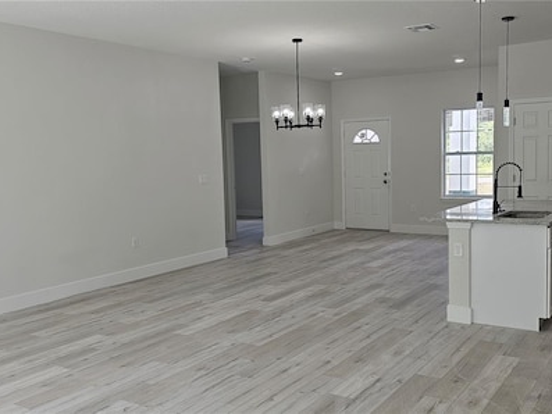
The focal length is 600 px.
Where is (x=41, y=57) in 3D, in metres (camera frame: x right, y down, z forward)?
(-2.17, -1.38, 5.63)

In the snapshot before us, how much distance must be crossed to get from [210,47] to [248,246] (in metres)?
3.17

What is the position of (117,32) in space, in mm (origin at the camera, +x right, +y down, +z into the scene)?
(-1512, -1669, 5790)

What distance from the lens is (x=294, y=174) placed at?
937cm

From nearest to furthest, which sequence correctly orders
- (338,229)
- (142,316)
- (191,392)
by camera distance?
(191,392), (142,316), (338,229)

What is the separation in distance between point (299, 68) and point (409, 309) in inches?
184

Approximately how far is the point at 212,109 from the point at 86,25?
2321mm

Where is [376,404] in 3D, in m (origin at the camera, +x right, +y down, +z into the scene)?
(0.52, 1.04, 3.10)

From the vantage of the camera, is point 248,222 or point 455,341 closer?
point 455,341

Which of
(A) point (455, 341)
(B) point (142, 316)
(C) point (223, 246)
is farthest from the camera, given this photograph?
(C) point (223, 246)

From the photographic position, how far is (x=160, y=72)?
6864 millimetres

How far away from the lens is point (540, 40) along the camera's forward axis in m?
6.62

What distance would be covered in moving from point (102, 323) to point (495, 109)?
19.5ft

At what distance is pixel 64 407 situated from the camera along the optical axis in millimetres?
3234

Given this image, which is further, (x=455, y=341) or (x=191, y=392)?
(x=455, y=341)

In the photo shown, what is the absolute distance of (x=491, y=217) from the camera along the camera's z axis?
4365 millimetres

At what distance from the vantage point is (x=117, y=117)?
6.38m

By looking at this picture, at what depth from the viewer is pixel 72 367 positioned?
3.87 m

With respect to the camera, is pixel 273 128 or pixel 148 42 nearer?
pixel 148 42

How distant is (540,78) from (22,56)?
17.9 ft

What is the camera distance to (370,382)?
11.2 ft

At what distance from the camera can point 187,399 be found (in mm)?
3287

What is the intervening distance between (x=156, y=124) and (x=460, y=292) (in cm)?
395
